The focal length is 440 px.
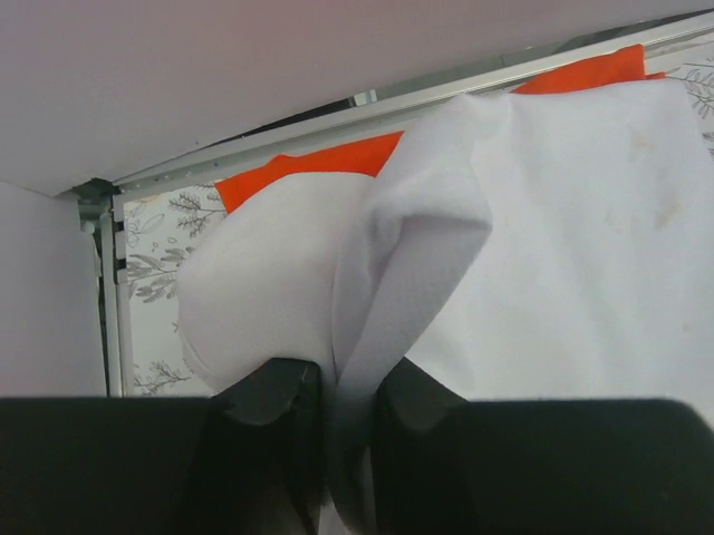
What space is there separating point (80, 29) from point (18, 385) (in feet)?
0.705

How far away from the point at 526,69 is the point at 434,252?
23.5 cm

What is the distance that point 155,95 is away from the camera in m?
0.237

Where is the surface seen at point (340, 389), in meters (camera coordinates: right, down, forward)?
(-0.002, 0.026, 0.096)

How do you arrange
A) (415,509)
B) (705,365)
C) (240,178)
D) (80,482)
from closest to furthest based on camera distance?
(80,482) < (415,509) < (705,365) < (240,178)

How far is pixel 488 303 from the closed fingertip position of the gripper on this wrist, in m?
0.077

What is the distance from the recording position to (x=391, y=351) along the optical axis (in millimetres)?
94

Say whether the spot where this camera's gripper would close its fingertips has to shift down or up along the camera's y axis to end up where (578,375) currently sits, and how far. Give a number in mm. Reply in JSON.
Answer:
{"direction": "down", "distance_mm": 27}

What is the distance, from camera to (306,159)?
0.853 ft

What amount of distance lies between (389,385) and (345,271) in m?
0.025

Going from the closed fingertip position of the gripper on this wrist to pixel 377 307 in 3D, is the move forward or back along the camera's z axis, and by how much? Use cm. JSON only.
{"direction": "back", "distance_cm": 5.7}

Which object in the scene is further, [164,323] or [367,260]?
[164,323]

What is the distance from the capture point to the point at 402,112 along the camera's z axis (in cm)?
28.3

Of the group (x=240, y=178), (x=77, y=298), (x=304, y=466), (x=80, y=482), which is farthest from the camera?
(x=77, y=298)

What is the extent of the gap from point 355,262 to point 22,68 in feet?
0.674

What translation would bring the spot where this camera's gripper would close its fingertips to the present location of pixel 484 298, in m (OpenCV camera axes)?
(0.062, -0.006, 0.044)

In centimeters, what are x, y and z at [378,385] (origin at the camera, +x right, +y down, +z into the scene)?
(0.6, 2.3, 8.8)

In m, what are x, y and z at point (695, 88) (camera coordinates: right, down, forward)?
(0.195, -0.103, 0.243)

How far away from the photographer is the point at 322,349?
10.2 centimetres

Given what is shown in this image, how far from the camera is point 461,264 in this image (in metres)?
0.090

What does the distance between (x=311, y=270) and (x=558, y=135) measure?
0.532 ft

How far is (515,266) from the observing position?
0.647ft

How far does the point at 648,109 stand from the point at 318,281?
204 mm

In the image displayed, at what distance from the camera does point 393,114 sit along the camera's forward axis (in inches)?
11.18

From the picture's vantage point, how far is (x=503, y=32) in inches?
9.75

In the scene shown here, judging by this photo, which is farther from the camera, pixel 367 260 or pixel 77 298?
pixel 77 298

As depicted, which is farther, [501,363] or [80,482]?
[501,363]
